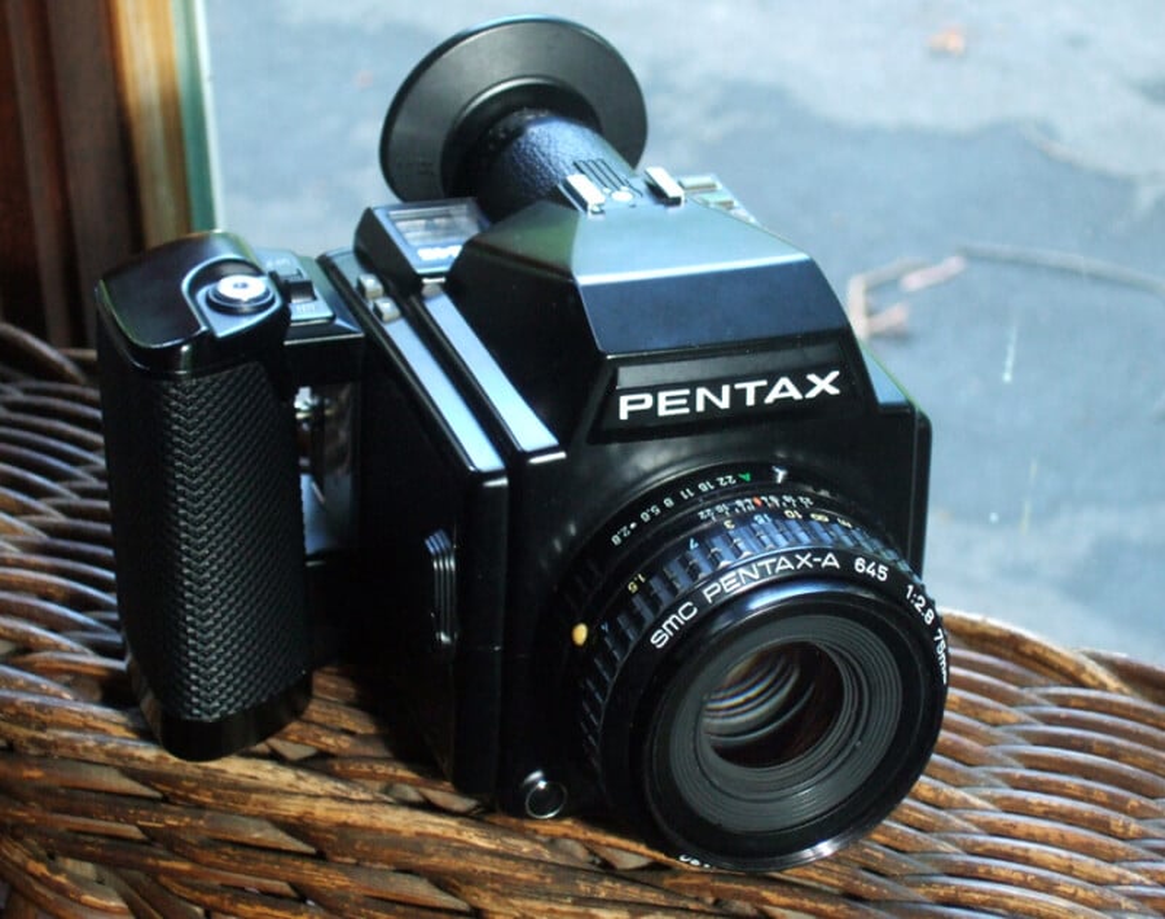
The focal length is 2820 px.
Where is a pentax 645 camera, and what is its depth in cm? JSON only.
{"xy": [535, 478], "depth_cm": 57.8}
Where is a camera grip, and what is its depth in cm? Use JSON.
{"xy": [207, 549], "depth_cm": 60.3}
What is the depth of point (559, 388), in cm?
58.2
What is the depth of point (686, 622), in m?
0.570
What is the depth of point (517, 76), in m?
0.672
